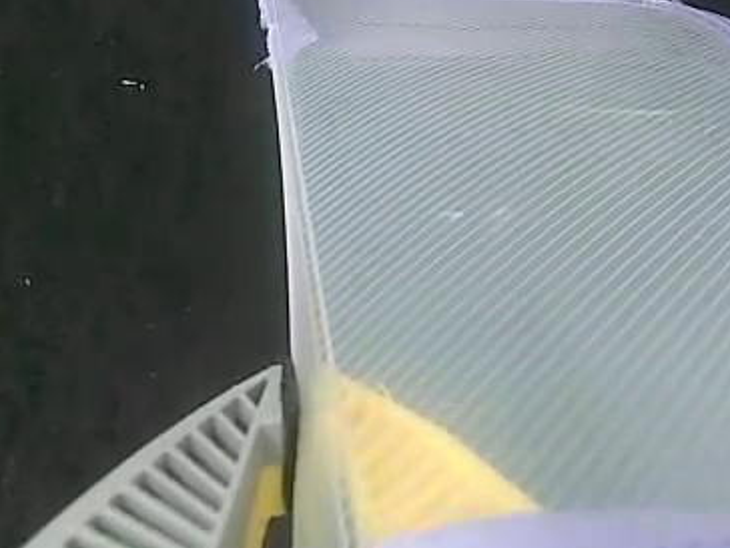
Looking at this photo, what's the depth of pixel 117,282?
around 25.5 centimetres

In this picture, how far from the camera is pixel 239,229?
around 25.4 centimetres

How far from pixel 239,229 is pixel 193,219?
around 1.3 centimetres

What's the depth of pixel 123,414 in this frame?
around 26.1 centimetres

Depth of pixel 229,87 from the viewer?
around 24.8 centimetres

